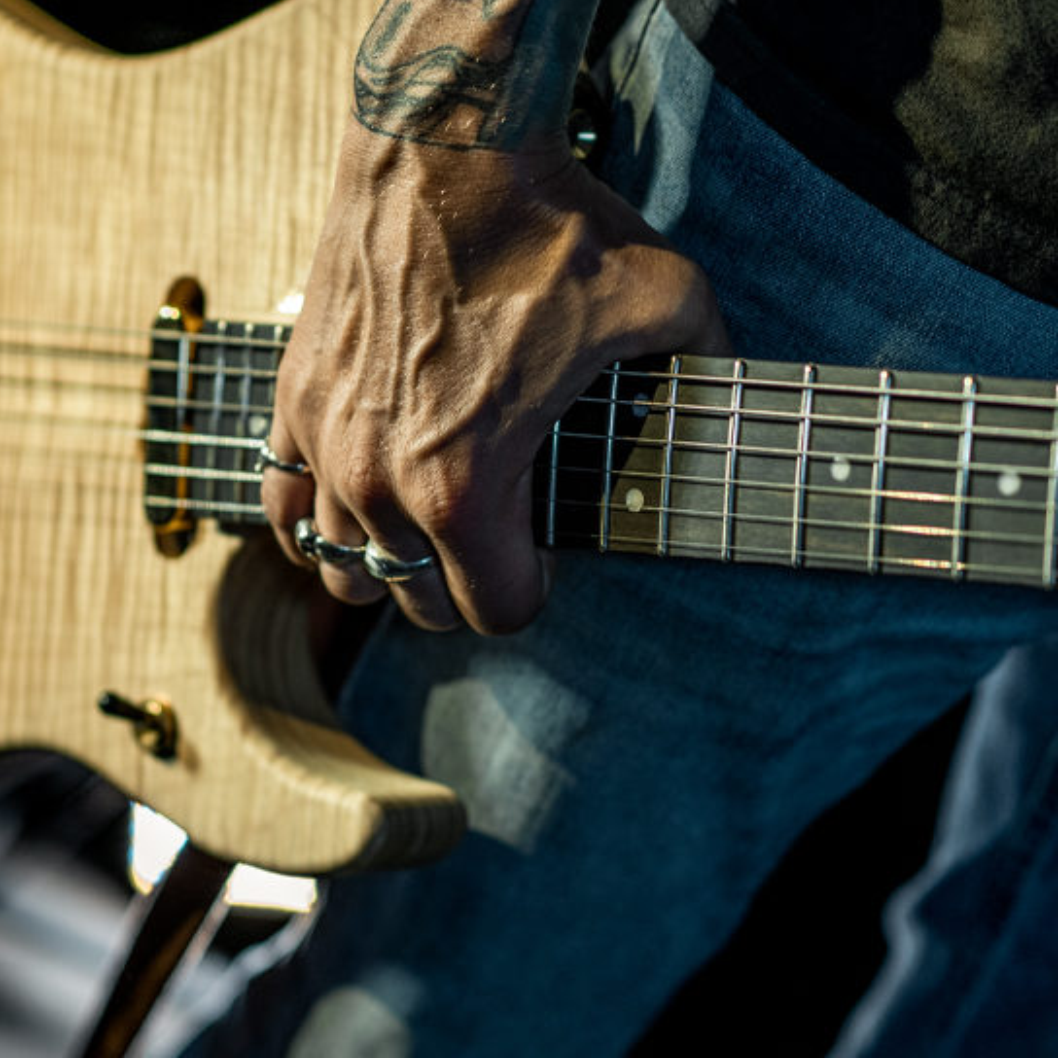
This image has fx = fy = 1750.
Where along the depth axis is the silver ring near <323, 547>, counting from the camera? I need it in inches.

19.2 inches

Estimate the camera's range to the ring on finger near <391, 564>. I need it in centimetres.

47.1 centimetres

